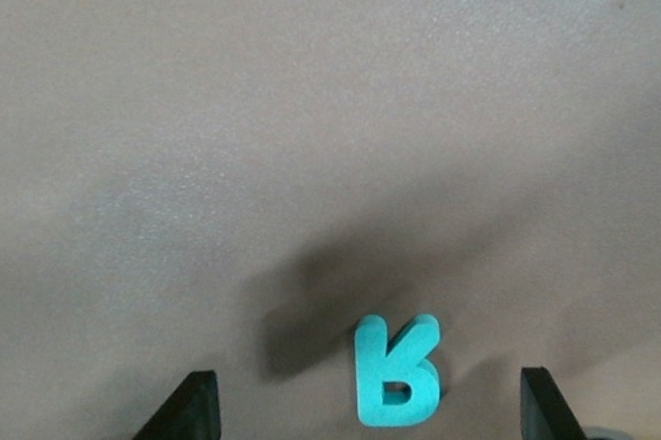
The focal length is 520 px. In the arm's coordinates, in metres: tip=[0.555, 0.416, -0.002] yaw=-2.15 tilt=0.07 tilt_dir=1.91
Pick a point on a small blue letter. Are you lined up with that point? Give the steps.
Small blue letter: at (394, 365)
Spot straight below the gripper: (370, 376)
Gap right in the image ≈ 0.008 m
Gap up in the image ≈ 0.005 m
Image right, in the arm's axes = (cos(yaw), sin(yaw)) = (cos(-2.15), sin(-2.15)) = (-0.547, -0.837)
Image up, in the arm's axes = (-sin(yaw), cos(yaw)) = (0.837, -0.547)
Move = gap right × image right + gap up × image up = 0.008 × (-0.547, -0.837) + 0.005 × (0.837, -0.547) = (0.000, -0.009) m
New position = tip + move = (0.555, 0.416) + (0.000, -0.009) = (0.555, 0.407) m
Length of the move = √(0.000² + (-0.009)²) = 0.009 m
Lined up (within 0.02 m)? 0.009 < 0.02, so yes
